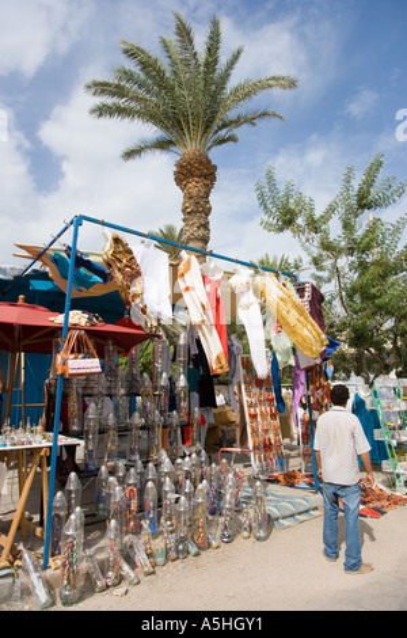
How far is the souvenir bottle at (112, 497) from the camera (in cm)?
395.1
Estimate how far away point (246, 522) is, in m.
4.543
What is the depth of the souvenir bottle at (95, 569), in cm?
333.8
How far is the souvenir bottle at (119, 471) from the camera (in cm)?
434.8
